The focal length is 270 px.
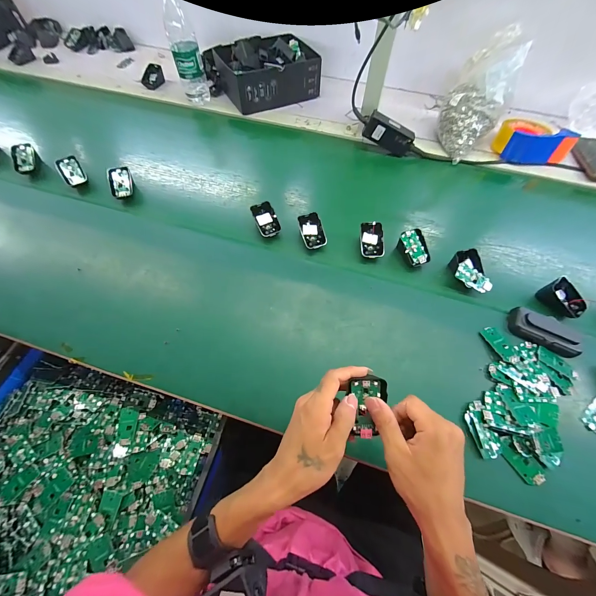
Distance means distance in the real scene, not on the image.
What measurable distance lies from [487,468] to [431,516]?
0.977 ft

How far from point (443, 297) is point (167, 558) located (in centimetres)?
52.9

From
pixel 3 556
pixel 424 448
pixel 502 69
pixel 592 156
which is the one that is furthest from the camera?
pixel 592 156

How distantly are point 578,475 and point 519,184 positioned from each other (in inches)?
24.86

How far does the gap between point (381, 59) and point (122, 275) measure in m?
0.671

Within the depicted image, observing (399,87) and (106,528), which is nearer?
(106,528)

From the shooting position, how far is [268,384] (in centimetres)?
41.7

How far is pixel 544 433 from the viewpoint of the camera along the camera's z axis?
0.373 metres

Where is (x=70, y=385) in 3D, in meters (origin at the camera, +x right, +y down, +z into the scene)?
(-0.432, 0.167, 0.510)

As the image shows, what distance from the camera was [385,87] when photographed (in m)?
0.817

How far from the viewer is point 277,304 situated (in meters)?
0.484

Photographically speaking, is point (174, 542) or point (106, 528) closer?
point (174, 542)

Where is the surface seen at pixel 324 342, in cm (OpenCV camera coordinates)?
(4.3, 7.5, 44.6)

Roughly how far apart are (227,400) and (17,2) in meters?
1.518

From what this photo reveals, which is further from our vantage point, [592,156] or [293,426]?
[592,156]

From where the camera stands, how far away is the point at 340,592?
317 millimetres

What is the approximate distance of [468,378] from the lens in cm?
42.3

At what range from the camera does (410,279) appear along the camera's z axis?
0.514m

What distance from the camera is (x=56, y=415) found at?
0.479m

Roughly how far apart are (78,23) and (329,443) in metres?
1.580

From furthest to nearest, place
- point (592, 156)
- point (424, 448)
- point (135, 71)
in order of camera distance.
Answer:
1. point (135, 71)
2. point (592, 156)
3. point (424, 448)

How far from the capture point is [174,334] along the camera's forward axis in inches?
17.85

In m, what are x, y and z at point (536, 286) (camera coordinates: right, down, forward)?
(0.449, -0.020, 0.509)
